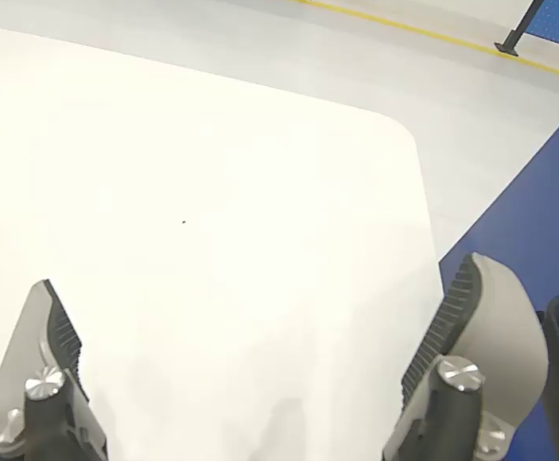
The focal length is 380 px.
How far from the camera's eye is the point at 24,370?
0.08 metres

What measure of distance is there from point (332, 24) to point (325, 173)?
2576 mm

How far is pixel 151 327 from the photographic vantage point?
257mm

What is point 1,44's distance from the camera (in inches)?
17.51

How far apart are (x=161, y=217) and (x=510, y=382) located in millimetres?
289

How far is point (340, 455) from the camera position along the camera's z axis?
0.23 m

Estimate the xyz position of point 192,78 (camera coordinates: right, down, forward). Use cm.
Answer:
(-10.4, -18.9, 47.6)

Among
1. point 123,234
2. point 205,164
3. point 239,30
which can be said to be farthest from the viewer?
point 239,30

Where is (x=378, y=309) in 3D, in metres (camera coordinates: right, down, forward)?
(0.081, 0.063, 0.315)

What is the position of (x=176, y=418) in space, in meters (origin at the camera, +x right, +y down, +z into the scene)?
(-0.060, 0.114, 0.221)

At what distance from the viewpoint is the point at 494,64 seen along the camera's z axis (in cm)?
268.1

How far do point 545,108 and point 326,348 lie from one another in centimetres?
271.4

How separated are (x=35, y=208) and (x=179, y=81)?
0.810 ft

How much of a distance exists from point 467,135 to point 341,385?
2.06 m

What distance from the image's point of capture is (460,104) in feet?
7.30

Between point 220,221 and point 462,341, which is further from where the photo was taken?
point 220,221

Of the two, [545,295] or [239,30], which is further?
[239,30]

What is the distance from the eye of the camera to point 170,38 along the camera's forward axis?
2128 millimetres

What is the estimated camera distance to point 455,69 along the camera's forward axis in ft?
8.22

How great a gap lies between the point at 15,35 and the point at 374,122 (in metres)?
0.47

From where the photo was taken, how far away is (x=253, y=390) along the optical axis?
24.5cm

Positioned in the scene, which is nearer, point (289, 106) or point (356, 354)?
point (356, 354)

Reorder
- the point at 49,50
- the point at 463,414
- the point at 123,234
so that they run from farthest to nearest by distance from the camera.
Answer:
the point at 49,50, the point at 123,234, the point at 463,414
